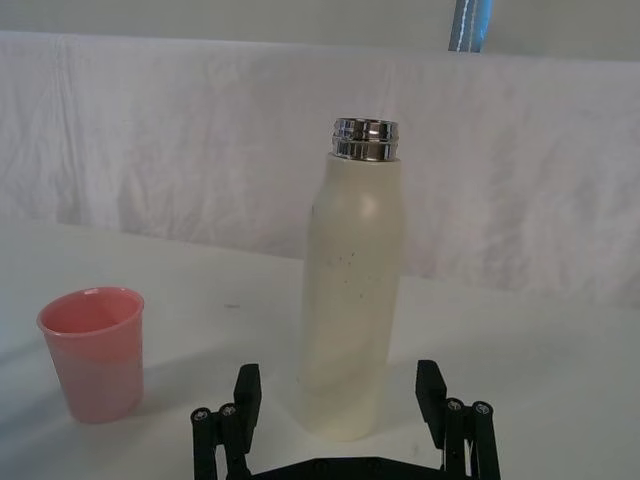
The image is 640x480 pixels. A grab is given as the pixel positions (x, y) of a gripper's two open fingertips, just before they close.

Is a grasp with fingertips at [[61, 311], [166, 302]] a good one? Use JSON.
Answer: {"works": false, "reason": "misses"}

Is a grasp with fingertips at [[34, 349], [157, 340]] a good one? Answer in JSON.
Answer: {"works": true}

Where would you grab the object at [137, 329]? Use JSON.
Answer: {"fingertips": [[24, 360], [161, 328]]}

